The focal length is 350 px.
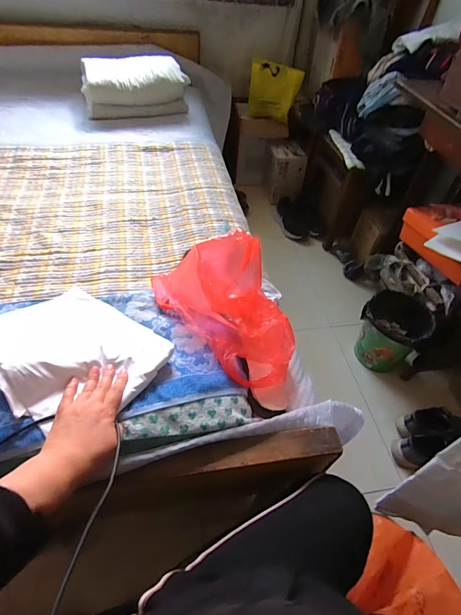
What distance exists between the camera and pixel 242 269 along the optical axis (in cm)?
66.1

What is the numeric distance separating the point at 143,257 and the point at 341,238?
3.602 feet

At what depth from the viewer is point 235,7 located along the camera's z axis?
5.445ft

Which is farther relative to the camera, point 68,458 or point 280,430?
point 280,430

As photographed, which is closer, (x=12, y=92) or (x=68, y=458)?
(x=68, y=458)

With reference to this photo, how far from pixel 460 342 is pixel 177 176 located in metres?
1.087

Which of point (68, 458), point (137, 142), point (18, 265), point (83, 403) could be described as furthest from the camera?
point (137, 142)

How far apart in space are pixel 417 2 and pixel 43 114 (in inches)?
66.45

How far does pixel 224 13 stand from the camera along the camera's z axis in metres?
1.688

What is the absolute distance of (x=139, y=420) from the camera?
505 mm

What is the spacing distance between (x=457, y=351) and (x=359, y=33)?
1.378m

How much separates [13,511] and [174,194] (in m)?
0.946

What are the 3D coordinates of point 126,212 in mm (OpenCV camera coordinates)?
(-308, -282, 1027)

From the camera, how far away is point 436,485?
1.543 feet

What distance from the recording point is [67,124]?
4.585 ft

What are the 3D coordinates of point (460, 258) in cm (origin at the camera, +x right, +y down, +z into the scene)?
(68.3, -14.6, 102.6)

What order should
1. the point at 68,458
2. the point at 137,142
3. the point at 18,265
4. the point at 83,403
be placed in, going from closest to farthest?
the point at 68,458, the point at 83,403, the point at 18,265, the point at 137,142

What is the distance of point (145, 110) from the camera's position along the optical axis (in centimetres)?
147.3

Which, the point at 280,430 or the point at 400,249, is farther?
the point at 400,249

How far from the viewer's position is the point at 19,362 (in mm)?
491

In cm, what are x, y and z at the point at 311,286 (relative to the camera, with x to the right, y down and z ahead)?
(37.6, -9.9, 159.9)

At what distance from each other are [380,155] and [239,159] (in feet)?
2.741

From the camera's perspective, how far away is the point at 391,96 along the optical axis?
4.387ft
